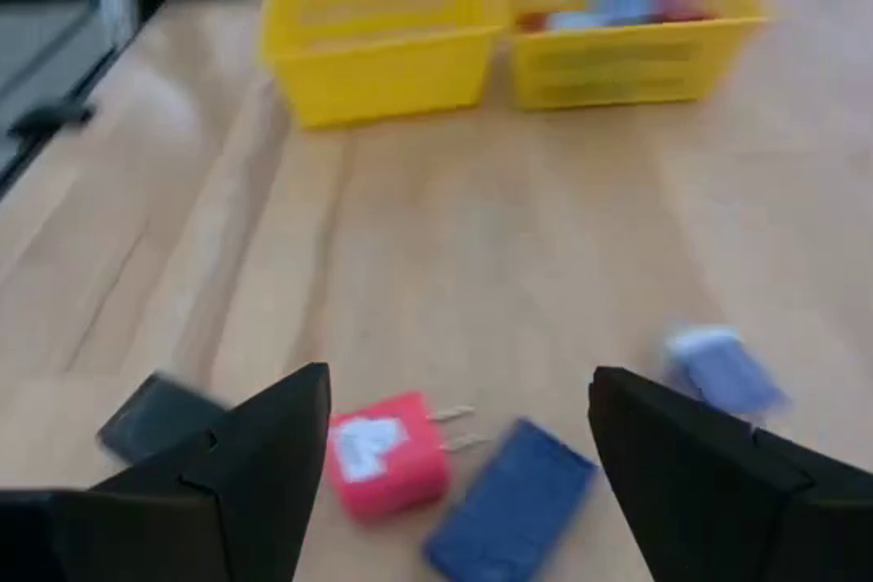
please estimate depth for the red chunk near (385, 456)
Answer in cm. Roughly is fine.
17 cm
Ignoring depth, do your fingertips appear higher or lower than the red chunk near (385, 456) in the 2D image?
higher
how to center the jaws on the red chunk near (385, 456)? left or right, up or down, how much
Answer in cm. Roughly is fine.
2 cm left, 5 cm down
